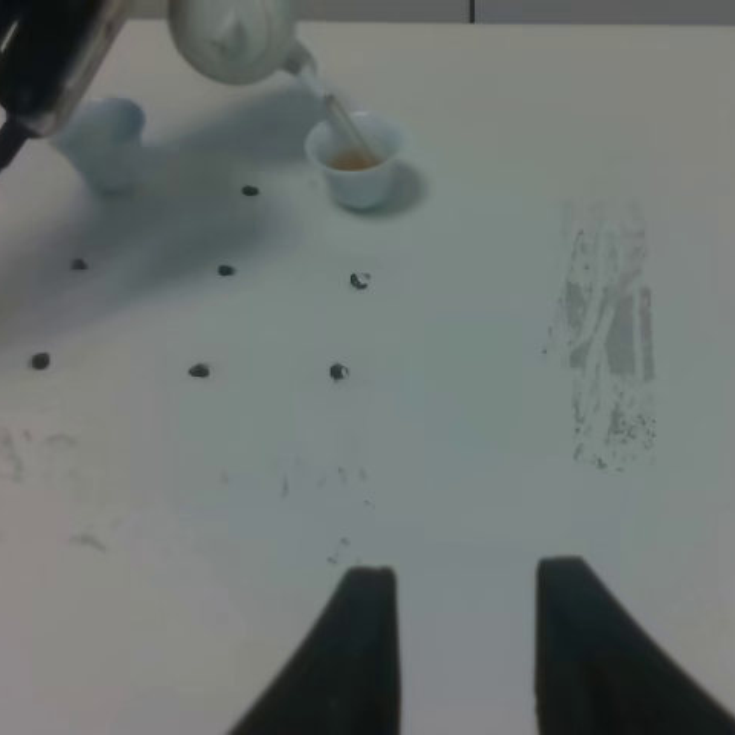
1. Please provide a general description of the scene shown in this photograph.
A pale vessel held at the upper left is pouring a stream of liquid into a small, light-coloured cup on a white surface. Another pale cup stands to the left, and the surface has several dark holes and worn patches. Two dark, blurred gripper fingers are visible at the bottom edge.
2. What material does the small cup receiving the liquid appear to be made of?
Porcelain or a similar ceramic.
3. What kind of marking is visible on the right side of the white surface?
A patchy, grey, worn-looking strip.
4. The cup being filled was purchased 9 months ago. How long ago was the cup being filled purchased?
9 months ago.
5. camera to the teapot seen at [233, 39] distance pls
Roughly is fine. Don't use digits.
Forty-nine centimetres
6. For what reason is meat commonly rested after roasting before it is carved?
Resting allows the juices to redistribute so that less liquid is lost when the meat is carved.
